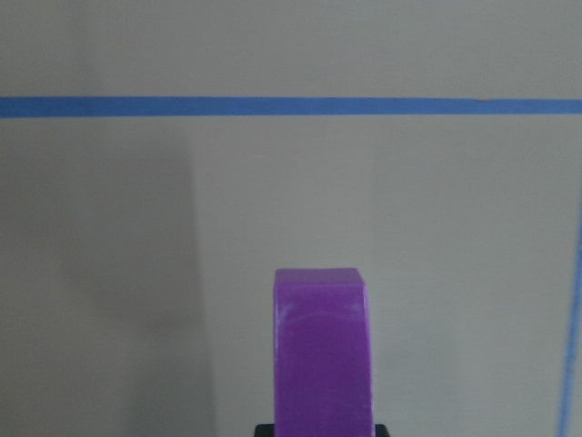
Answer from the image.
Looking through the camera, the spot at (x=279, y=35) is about 23.4 centimeters away.
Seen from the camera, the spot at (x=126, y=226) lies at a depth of 22.6 centimeters.
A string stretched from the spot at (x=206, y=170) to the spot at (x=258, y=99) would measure 4.9 centimeters.
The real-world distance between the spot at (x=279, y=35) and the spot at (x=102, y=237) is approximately 14.5 centimeters.
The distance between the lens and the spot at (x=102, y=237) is 22.3 centimeters.
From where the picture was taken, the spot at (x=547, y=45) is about 28.1 centimeters away.
